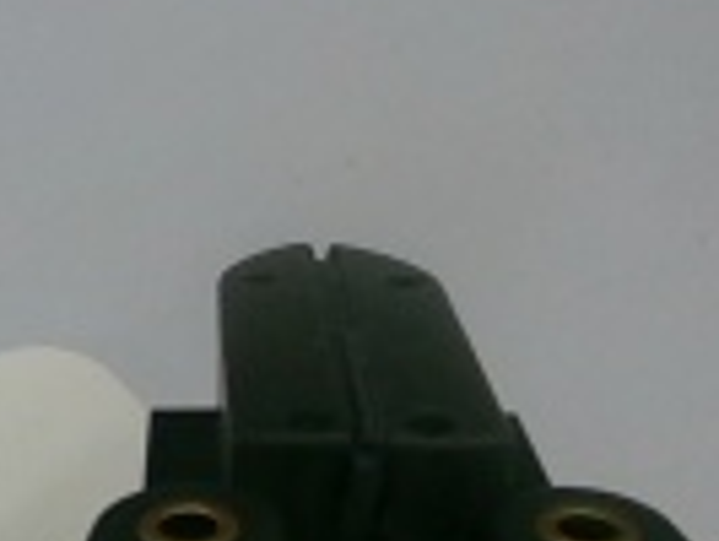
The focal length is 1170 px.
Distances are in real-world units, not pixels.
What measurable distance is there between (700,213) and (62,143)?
141 millimetres

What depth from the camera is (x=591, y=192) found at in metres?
0.268

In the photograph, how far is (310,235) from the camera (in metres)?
0.250

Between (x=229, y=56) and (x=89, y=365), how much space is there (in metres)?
0.117

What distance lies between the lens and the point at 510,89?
0.286 m

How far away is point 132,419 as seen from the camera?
179 millimetres

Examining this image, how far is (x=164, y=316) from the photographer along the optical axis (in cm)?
23.1

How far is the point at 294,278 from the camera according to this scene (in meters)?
0.111

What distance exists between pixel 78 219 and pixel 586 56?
131 mm

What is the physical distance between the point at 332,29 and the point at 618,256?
0.295 feet

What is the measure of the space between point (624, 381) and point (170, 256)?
9.4 cm

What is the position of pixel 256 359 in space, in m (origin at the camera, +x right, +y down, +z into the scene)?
(-0.008, 0.007, 0.094)

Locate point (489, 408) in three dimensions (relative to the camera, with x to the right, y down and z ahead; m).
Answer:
(0.010, 0.010, 0.089)

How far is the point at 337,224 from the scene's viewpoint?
0.828 ft

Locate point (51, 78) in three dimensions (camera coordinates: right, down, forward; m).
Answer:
(-0.071, -0.044, 0.270)

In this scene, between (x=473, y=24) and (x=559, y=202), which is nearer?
(x=559, y=202)

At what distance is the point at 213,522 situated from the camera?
7.7 centimetres

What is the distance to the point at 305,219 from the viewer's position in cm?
25.2
